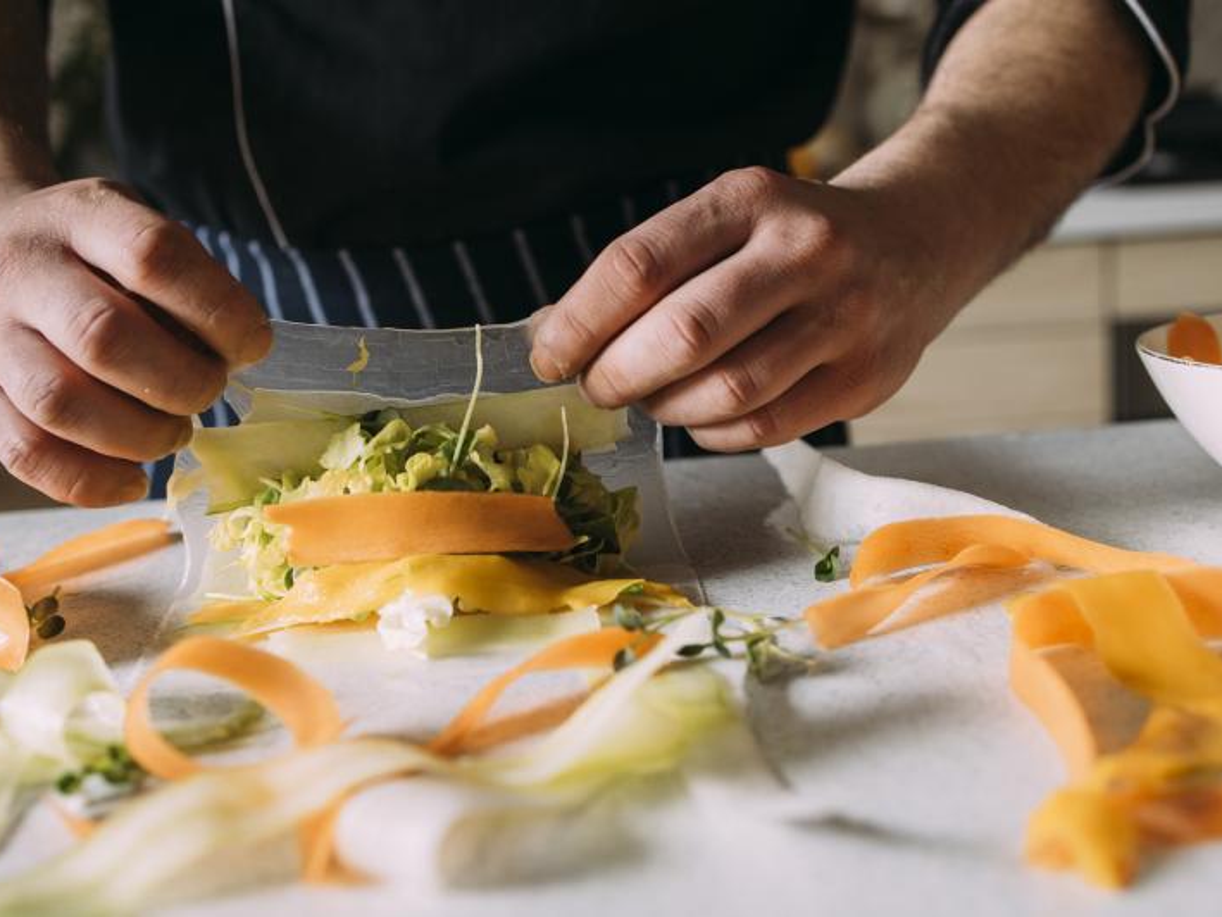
Looking through the camera, the translucent wrapper at x=407, y=385 is about 72 cm away.
Point x=448, y=417 and point x=138, y=81 differ in depth, and the closer of them is point x=448, y=417.
Judging by eye, the microgreen sprout at x=724, y=640 is 63 cm from the camera.
Point x=883, y=692 lies at roughly 61 cm from the camera.
In camera coordinates, point x=517, y=590 has a depth of 67 cm.
In the real scene, the translucent wrapper at x=407, y=385 and the microgreen sprout at x=724, y=640 are separated by 15 cm, point to point.
